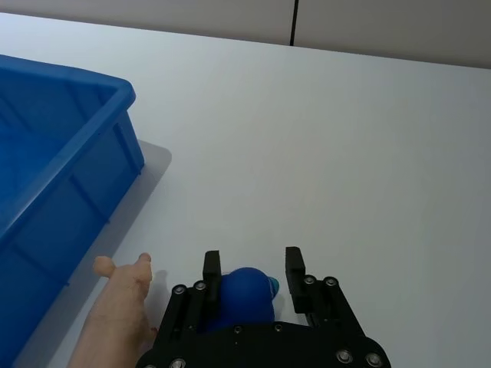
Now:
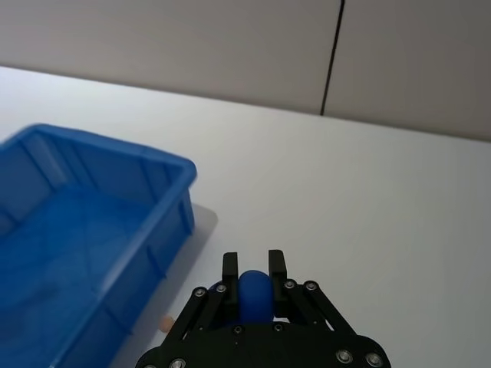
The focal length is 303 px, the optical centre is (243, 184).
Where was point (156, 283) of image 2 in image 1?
[96, 227]
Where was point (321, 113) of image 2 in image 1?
[291, 44]
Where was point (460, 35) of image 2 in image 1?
out of view
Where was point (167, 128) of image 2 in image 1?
[115, 64]
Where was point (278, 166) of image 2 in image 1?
[241, 100]
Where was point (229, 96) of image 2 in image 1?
[187, 29]
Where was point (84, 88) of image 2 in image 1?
[14, 22]
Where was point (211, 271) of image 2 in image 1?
[163, 212]
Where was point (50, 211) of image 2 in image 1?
out of view
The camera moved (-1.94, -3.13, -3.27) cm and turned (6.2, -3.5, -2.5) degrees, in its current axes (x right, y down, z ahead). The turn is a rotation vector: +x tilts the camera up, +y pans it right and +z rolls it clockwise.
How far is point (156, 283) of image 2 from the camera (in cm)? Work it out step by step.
In image 1: (96, 227)
Lens distortion: small
With the camera's turn undone = (96, 227) rotated by (-6.2, 3.5, 2.5) degrees = (113, 253)
Parallax in x = 113 - 156 = -43 px
Pixels from centre = 113 - 243 = -130 px
Depth = (focal length * move right - pixels from centre * move ahead) / parallax = (303 * (-1.94) - (-130) * (-3.27)) / (-43) = (-587.82 - 425.1) / (-43) = -1012.92 / (-43) = 23.6 cm
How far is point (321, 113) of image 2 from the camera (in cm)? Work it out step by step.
In image 1: (291, 44)
Lens distortion: small
With the camera's turn undone = (291, 44) rotated by (-6.2, 3.5, 2.5) degrees = (313, 83)
Parallax in y = 83 - 113 = -30 px
Pixels from centre = 83 - 184 = -101 px
Depth = (focal length * move down - pixels from centre * move ahead) / parallax = (303 * (-3.13) - (-101) * (-3.27)) / (-30) = (-948.39 - 330.27) / (-30) = -1278.66 / (-30) = 42.6 cm
